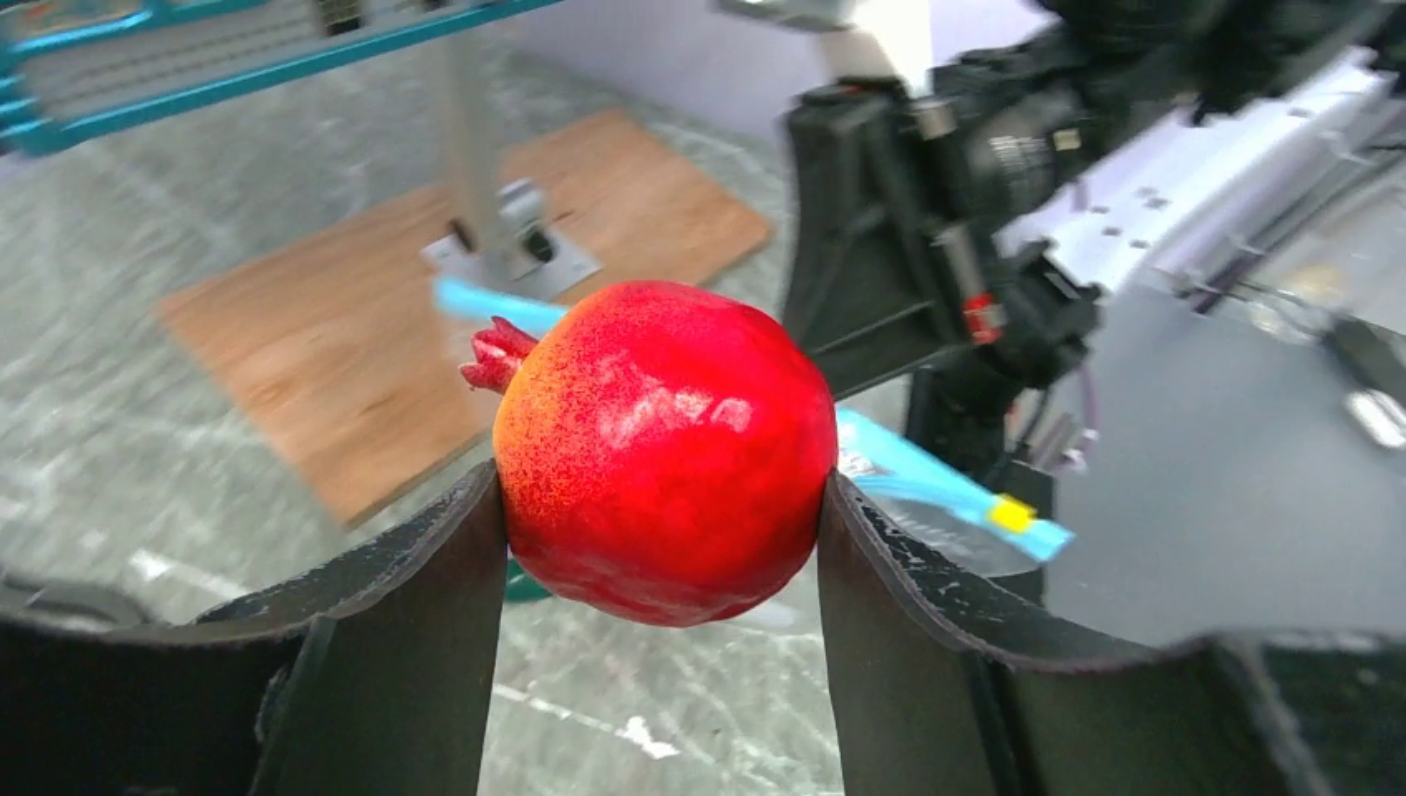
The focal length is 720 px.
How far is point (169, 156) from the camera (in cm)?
57.7
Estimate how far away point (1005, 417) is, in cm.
57.4
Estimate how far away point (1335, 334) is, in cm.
76.0
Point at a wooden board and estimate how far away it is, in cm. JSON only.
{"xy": [314, 332], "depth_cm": 49.4}
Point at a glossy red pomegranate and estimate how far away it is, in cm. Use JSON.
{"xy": [665, 448], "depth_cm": 12.2}
